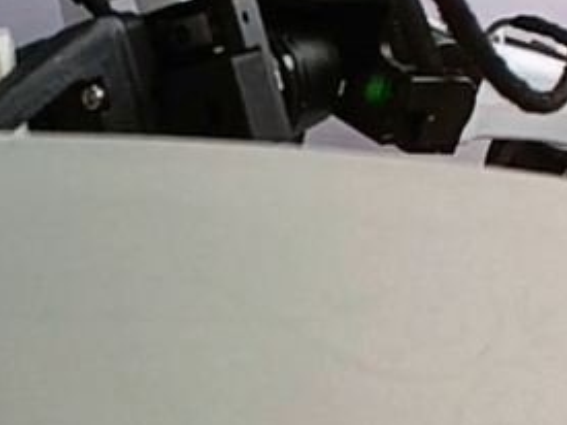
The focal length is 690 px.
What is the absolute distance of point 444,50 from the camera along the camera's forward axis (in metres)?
0.29

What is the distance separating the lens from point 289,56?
9.84 inches

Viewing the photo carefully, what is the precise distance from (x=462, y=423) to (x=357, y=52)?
0.754 ft

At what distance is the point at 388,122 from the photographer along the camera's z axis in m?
0.29

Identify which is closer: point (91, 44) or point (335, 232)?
point (335, 232)

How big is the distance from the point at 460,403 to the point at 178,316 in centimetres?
3.6

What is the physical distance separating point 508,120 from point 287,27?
175 mm

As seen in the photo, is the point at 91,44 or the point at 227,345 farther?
the point at 91,44

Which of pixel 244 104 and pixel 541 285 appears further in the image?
pixel 244 104

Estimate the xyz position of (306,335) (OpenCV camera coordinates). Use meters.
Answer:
(0.002, 0.012, 0.067)

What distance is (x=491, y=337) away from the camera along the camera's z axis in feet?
0.25

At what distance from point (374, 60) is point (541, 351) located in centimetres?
22.2

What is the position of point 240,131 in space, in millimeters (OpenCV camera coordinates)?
(-12, -22, 191)

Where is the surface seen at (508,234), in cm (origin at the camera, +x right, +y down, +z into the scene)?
(2.4, 0.2, 7.2)

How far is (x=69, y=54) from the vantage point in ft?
0.56

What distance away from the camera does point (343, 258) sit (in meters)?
0.07

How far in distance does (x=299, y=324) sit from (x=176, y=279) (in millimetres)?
13

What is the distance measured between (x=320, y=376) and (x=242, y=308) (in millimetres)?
12

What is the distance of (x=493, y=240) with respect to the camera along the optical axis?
72 mm

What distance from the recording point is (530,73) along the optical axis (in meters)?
0.35

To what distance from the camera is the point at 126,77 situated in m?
0.18
